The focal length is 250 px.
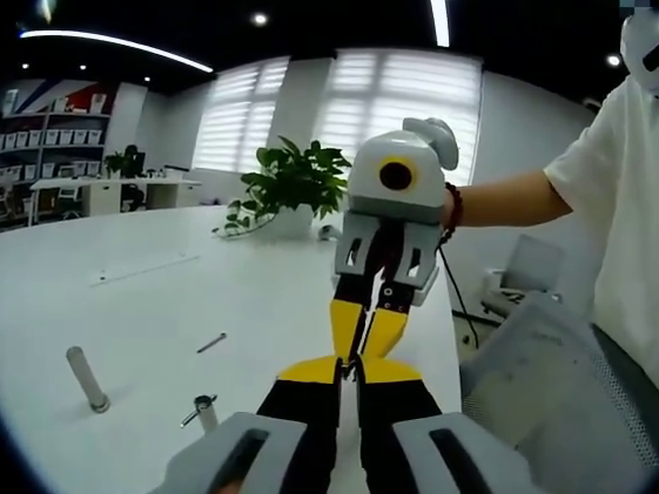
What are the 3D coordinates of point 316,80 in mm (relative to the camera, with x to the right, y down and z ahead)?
(-189, -2043, 2543)

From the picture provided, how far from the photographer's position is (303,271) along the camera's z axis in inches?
23.22

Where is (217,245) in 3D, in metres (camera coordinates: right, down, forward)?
(-0.310, -0.003, 0.638)

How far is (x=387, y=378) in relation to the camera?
83 millimetres

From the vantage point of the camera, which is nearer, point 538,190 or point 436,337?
point 538,190

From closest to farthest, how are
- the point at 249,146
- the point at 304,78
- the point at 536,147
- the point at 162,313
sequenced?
the point at 162,313, the point at 536,147, the point at 304,78, the point at 249,146

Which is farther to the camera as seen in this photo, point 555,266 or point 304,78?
point 304,78

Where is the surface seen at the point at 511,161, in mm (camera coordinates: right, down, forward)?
(1717, -826, 1786)

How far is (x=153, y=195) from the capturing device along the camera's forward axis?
3.08m

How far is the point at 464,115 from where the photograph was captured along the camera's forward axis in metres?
1.94

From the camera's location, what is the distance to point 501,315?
1.29 m

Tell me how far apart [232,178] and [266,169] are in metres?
2.79

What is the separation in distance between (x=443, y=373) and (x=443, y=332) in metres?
0.13

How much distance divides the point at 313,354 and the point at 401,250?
0.20 m

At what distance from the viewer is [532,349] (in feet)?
0.65

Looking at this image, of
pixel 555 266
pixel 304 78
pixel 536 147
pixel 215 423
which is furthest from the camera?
pixel 304 78

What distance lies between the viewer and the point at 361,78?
2.33m

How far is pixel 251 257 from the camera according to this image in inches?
24.10

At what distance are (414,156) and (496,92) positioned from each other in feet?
8.86

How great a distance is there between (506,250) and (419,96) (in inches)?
70.43

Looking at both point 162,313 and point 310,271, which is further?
point 310,271

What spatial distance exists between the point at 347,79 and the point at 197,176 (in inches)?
111.59

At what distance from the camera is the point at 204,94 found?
3541mm
